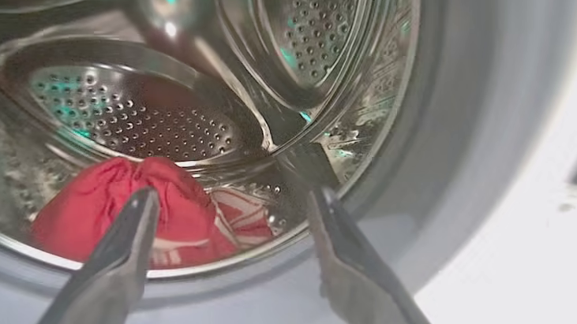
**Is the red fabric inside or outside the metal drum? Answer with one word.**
Inside

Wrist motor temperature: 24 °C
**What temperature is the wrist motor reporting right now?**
24 °C

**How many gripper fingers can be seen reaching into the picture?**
There are two gripper fingers.

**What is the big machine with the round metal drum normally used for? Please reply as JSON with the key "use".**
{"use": "washing clothes"}

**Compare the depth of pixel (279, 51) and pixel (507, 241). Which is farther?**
Pixel (279, 51).

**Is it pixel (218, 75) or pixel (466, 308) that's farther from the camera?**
Pixel (218, 75).

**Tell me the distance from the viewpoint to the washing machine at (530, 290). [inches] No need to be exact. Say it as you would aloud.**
Eight inches.

